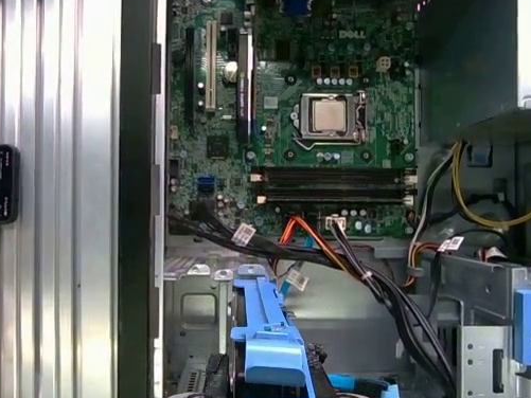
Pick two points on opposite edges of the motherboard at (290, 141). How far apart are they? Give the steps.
Physical span ~ 19.9 cm
Edges: (289, 213), (294, 13)
Span in the image = sqrt((294 - 289)**2 + (213 - 13)**2) = 200 px
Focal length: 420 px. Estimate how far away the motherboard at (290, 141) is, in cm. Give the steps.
Distance from the camera = focal length * physical span / span in the image = 420 * 19.9 / 200 = 41.8 cm
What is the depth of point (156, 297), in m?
0.259
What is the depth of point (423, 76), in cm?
41.6
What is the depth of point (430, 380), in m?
0.390
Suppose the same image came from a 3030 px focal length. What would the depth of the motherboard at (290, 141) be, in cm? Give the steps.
Distance from the camera = focal length * physical span / span in the image = 3030 * 19.9 / 200 = 301.5 cm
